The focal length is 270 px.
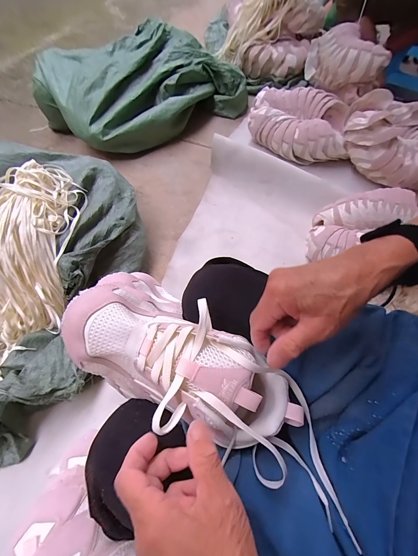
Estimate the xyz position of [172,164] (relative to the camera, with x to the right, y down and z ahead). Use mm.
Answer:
(-150, -475, 1120)

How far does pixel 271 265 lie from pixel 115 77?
3.111 ft

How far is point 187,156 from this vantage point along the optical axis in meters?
1.148

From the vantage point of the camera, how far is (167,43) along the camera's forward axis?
1262 millimetres

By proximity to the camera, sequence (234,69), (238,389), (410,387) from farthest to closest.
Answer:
(234,69)
(410,387)
(238,389)

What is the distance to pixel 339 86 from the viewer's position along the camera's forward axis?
45.98 inches

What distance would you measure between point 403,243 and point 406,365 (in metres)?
0.155

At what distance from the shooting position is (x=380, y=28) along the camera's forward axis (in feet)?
4.037

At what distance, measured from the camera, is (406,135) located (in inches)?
40.57

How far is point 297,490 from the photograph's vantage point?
10.39 inches

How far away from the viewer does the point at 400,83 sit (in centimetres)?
127.3

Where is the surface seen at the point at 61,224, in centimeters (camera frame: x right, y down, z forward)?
(-36.1, -13.0, 66.0)

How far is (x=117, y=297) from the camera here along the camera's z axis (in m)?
0.278

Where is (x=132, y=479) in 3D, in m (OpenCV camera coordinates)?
(-0.054, 0.143, 0.191)

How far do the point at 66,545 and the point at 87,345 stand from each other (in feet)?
0.767

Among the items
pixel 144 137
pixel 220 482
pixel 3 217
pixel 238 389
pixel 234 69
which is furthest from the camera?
pixel 234 69

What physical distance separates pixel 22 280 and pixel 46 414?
0.333 metres

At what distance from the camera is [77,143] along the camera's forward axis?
1163mm

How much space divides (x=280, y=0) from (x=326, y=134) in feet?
2.772

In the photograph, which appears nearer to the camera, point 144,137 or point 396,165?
point 396,165

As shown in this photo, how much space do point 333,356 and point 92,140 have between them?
1.146 metres

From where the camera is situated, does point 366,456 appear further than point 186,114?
No

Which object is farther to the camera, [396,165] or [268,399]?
[396,165]
